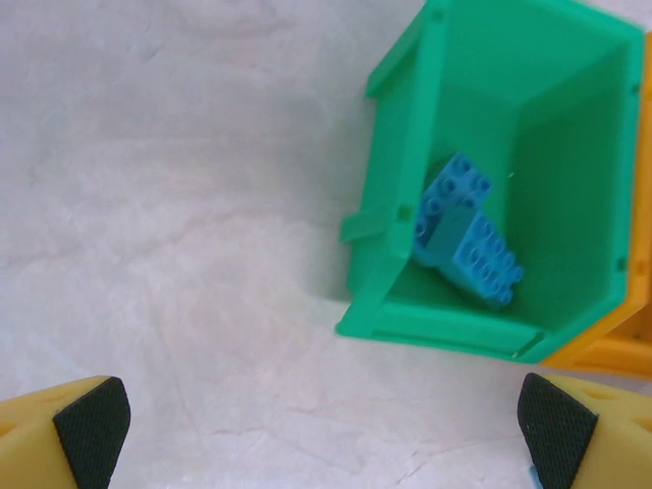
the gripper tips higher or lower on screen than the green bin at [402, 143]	Lower.
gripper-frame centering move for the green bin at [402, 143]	34 millimetres to the right, 38 millimetres up.
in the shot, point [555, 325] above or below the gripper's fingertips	Above.
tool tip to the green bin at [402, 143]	112 millimetres.
